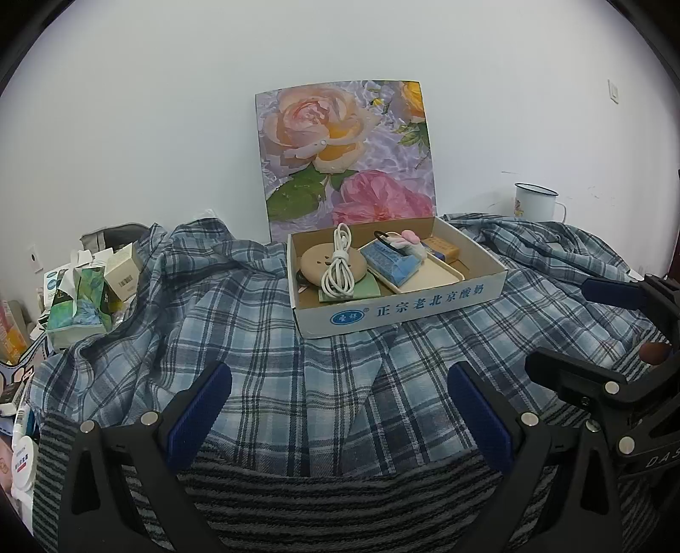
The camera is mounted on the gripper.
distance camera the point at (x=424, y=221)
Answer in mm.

roughly 401 millimetres

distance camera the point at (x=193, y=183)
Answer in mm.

roughly 423 millimetres

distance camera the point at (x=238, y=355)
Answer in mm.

roughly 241 millimetres

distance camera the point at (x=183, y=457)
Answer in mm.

roughly 59 millimetres

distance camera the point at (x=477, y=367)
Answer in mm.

roughly 194 millimetres

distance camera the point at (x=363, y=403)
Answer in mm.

roughly 172 millimetres

